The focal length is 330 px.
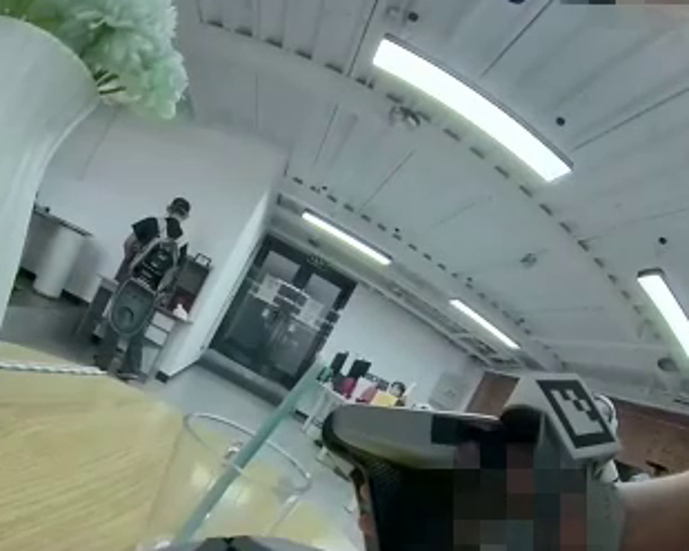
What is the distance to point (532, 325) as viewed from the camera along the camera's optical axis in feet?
16.48

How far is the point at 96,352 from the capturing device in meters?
2.50

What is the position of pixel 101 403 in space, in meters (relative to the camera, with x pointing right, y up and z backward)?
(-0.289, -0.145, -0.312)

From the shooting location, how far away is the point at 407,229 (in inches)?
179.30

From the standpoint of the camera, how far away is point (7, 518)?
0.286 ft

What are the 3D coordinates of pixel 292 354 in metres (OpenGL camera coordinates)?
(-0.715, -1.114, -4.744)

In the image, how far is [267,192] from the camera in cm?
383.0

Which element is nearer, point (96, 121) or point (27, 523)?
point (27, 523)

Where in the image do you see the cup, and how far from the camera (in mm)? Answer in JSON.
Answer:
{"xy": [223, 478], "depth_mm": 134}

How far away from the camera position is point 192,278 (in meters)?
3.13

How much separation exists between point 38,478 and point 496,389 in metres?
6.50

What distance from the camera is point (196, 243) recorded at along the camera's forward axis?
335.8cm

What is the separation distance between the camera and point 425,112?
270.6 cm

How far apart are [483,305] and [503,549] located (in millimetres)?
5321

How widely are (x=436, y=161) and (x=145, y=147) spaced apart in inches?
115.64

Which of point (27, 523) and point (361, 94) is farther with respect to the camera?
point (361, 94)

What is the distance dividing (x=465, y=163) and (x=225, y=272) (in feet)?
8.15
